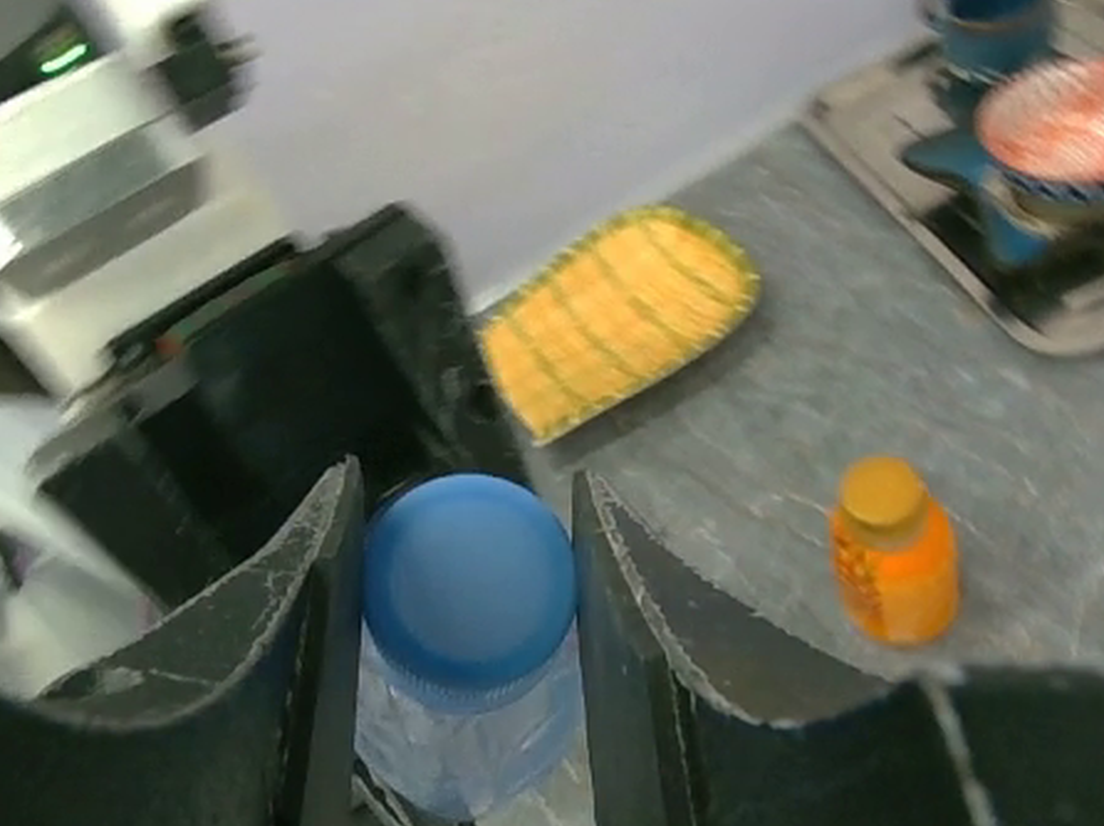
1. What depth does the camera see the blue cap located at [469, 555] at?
14.1 cm.
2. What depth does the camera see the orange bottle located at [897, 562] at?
47.3 cm.
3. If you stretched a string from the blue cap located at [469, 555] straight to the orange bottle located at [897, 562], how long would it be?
39.6 cm.
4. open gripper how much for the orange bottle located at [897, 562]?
5.9 cm.
